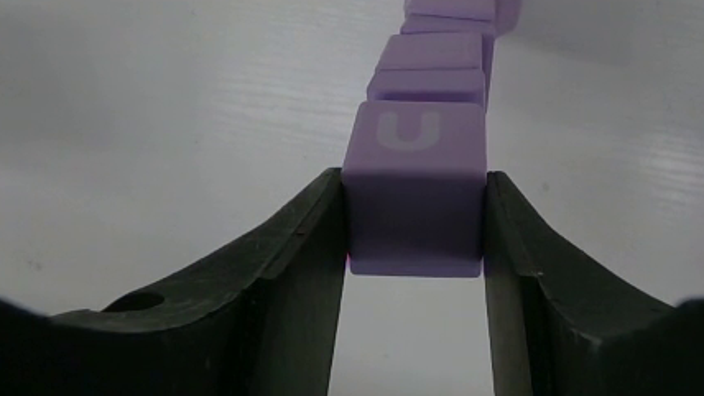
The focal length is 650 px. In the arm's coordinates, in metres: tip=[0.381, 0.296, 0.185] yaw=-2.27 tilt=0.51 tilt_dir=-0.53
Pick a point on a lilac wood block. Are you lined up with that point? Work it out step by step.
Lilac wood block: at (428, 50)
Where the gripper would land: (415, 184)
Error right in the image ≈ -0.003 m
Error up in the image ≈ 0.017 m
Image right, in the arm's axes = (cos(yaw), sin(yaw)) = (cos(-2.27), sin(-2.27)) = (-0.644, -0.765)
Image up, in the arm's axes = (-sin(yaw), cos(yaw)) = (0.765, -0.644)
Move = error right × image right + error up × image up = -0.003 × (-0.644, -0.765) + 0.017 × (0.765, -0.644) = (0.015, -0.009) m
Goal = tip + move = (0.381, 0.296) + (0.015, -0.009) = (0.396, 0.287) m
Distance to move = √(0.015² + (-0.009)²) = 0.017 m
Lined up (within 0.02 m)? 0.017 < 0.02, so yes
